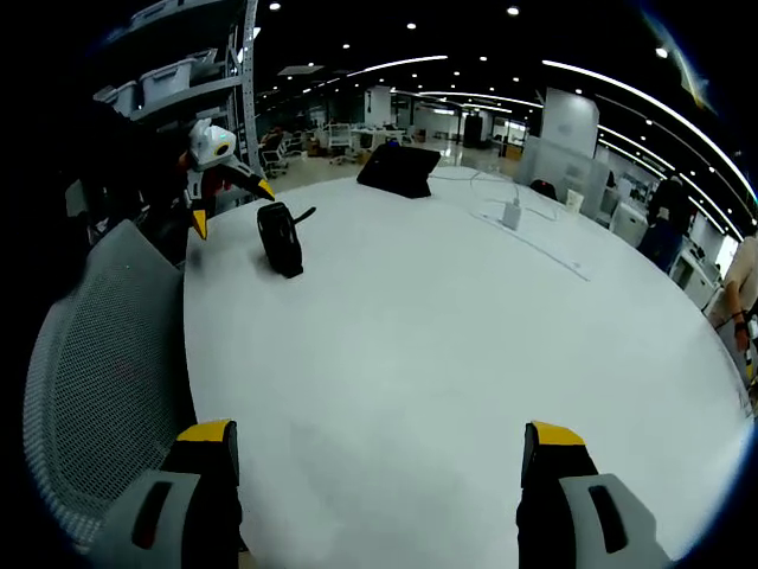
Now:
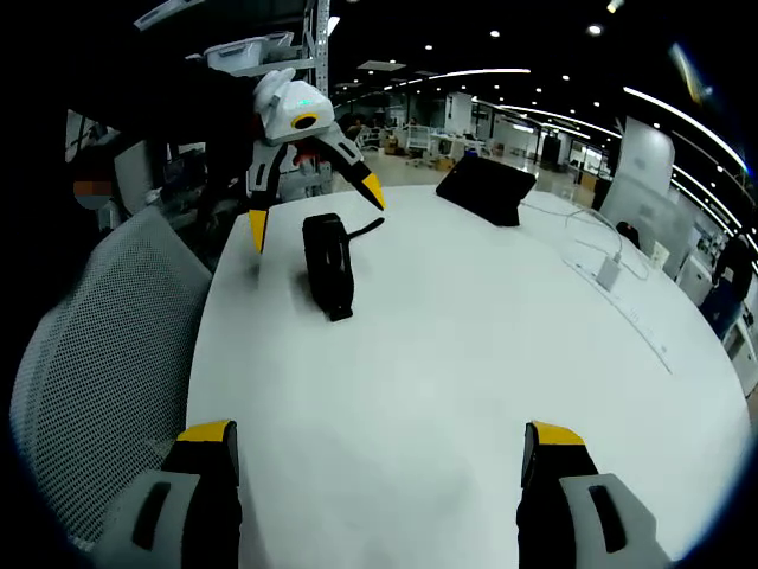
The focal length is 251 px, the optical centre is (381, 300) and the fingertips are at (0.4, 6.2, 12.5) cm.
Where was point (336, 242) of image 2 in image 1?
[286, 220]
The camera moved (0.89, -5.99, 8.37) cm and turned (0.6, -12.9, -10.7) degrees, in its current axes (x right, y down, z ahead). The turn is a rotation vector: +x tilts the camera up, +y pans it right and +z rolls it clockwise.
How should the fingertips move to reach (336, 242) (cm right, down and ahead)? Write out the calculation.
In image 1: (286, 220)
Lens distortion: too large to triangulate
Depth by eye ≈ 23.8 cm
Right of the camera ≈ -4.4 cm
Down from the camera ≈ -5.7 cm
From the fingertips = (right, down, depth) − fingertips = (-4.4, -5.7, 23.8) − (0.4, 6.2, 12.5) = (-4.8, -11.9, 11.3) cm
Between the fingers? no
